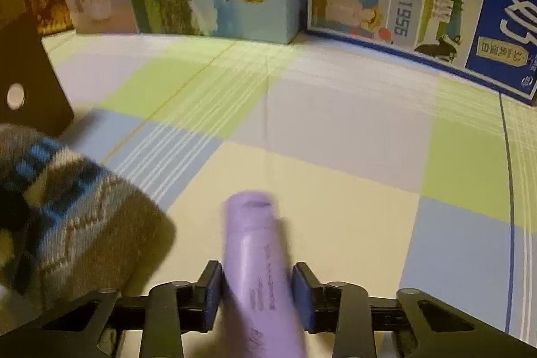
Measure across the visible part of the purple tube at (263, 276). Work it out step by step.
Physical size: about 2.6 cm
Edge pixels: (225, 281), (287, 274)
Size in the image = sqrt((287 - 225)^2 + (281 - 274)^2) = 62 px
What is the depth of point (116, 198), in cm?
16.9
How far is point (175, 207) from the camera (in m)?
0.20
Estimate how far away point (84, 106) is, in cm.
28.6
